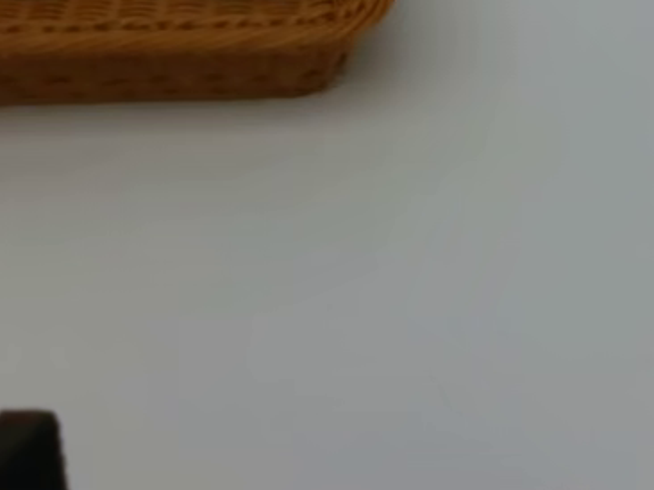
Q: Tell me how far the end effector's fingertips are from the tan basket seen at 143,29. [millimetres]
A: 403 millimetres in a straight line.
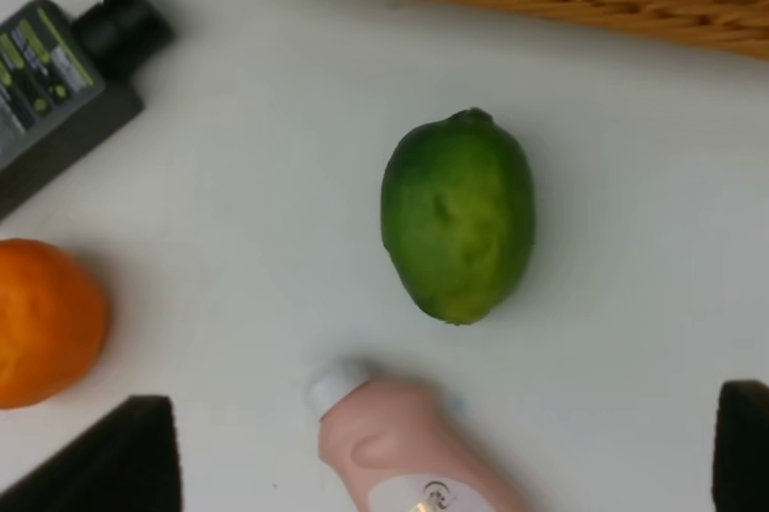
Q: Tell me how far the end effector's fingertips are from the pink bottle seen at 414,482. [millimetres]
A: 201 millimetres in a straight line.
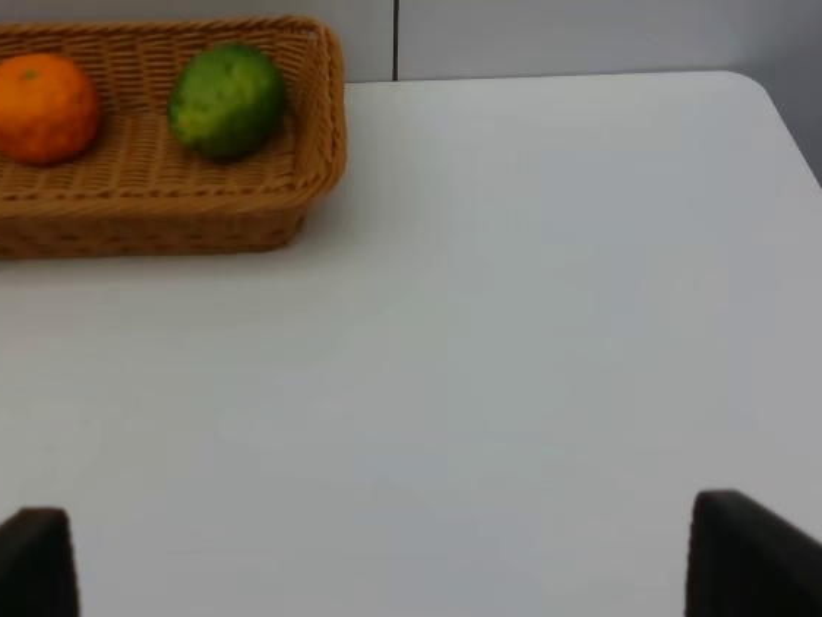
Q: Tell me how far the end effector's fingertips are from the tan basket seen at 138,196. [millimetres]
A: 405 millimetres in a straight line.
